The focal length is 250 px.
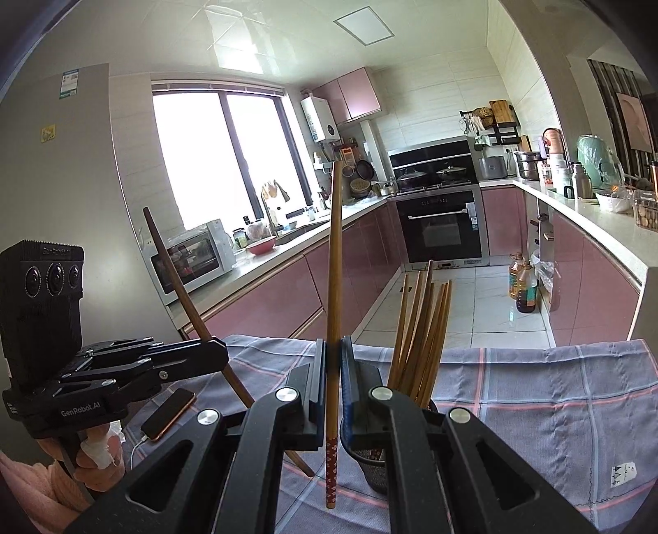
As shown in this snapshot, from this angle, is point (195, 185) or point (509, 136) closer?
point (195, 185)

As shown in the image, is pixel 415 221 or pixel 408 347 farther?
pixel 415 221

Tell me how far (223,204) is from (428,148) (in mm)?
1961

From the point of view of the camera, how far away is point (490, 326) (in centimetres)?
131.8

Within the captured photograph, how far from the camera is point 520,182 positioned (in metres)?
1.243

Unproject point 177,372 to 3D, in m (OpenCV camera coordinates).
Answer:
(-0.078, 0.045, 0.106)

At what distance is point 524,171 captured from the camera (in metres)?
1.297

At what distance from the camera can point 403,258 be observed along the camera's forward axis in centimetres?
238.7

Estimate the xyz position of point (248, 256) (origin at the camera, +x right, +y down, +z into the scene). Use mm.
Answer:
(-437, -143, 1293)

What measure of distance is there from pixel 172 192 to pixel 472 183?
2.214 m

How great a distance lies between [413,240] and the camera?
7.392ft

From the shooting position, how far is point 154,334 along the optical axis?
0.563 meters

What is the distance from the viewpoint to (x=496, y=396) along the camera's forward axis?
0.238m

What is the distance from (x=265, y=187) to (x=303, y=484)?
64.68 inches

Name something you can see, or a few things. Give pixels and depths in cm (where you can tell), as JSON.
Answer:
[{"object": "black mesh holder", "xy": [372, 464]}, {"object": "phone", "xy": [168, 415], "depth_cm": 36.5}]

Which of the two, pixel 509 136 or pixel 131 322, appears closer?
pixel 131 322

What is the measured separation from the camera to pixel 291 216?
2086mm

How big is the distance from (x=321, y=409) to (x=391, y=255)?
227.1cm
